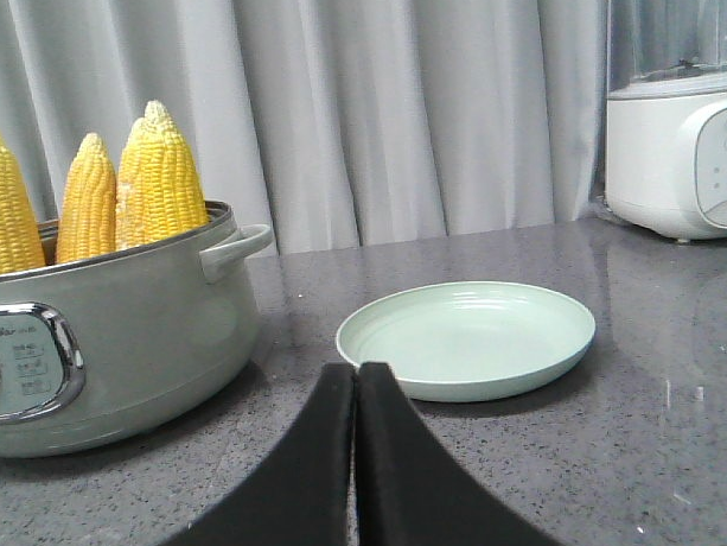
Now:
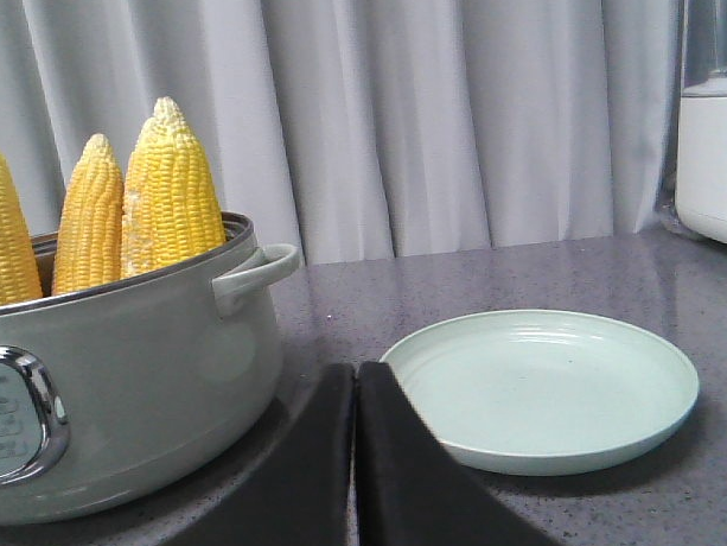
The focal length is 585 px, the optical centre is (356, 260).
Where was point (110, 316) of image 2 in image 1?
[118, 279]
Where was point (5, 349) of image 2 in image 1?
[32, 304]
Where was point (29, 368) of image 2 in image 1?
[53, 321]
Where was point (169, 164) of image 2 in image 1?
[159, 157]
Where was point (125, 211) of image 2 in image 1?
[118, 200]
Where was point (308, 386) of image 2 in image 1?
[281, 349]
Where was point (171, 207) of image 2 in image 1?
[161, 194]
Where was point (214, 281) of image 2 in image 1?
[200, 253]
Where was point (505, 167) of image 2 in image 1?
[458, 163]
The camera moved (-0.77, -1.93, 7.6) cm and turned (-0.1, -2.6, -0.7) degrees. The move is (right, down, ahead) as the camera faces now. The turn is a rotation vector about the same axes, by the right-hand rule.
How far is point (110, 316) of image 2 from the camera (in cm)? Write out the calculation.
Same point in image 1: (118, 279)
Lens distortion: small
Corrected for the turn = (118, 279) rotated by (0.1, 2.6, 0.7) degrees = (148, 275)
Shift in y = 275 − 316 = -41 px
Pixels from centre = 275 − 260 = 15 px
Depth = (focal length × move down − pixels from centre × move ahead) / shift = (585 × (-1.93) − 15 × 7.6) / (-41) = (-1129.05 − 114) / (-41) = -1243.05 / (-41) = 30.3 cm
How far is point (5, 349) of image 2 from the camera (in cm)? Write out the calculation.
Same point in image 1: (32, 304)
Lens distortion: small
Corrected for the turn = (32, 304) rotated by (0.1, 2.6, 0.7) degrees = (65, 298)
Shift in x = 65 − 5 = 60 px
Pixels from centre = 65 − 356 = -291 px
Depth = (focal length × move right − pixels from centre × move ahead) / shift = (585 × (-0.77) − (-291) × 7.6) / 60 = (-450.45 − (-2211.6)) / 60 = 1761.15 / 60 = 29.4 cm
